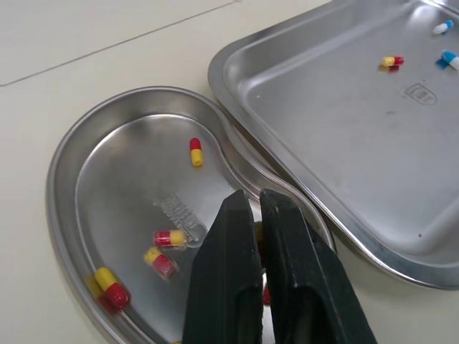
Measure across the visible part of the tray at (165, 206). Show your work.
Actual size ~ 11.3 cm
Opposite edges: (63, 268), (251, 154)
Size in the image = sqrt((251 - 63)**2 + (268 - 154)**2) = 220 px
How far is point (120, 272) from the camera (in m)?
0.15
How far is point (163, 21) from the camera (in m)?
0.27
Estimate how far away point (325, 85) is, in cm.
22.9
